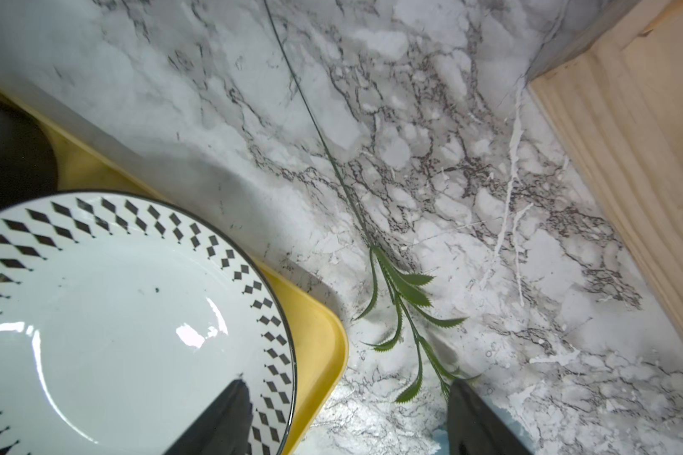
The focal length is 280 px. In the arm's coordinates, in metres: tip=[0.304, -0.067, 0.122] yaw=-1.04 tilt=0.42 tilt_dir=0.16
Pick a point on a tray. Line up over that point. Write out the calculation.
Tray: at (319, 334)
Where the gripper would land: (318, 293)
Offset right in the picture ≈ 0.000 m
Offset up in the picture ≈ -0.027 m
Picture right, in the arm's axes = (cos(yaw), sin(yaw)) = (cos(-1.04), sin(-1.04)) = (0.506, -0.862)
Picture up, in the arm's axes = (-sin(yaw), cos(yaw)) = (0.862, 0.506)
Move = offset right × picture right + offset up × picture up = 0.000 × (0.506, -0.862) + (-0.027) × (0.862, 0.506) = (-0.023, -0.014) m
Goal = tip + move = (0.304, -0.067) + (-0.023, -0.014) = (0.281, -0.081) m
Distance to move = √((-0.023)² + (-0.014)²) = 0.027 m
Already lined up (within 0.02 m)? 0.027 ≥ 0.02, so no
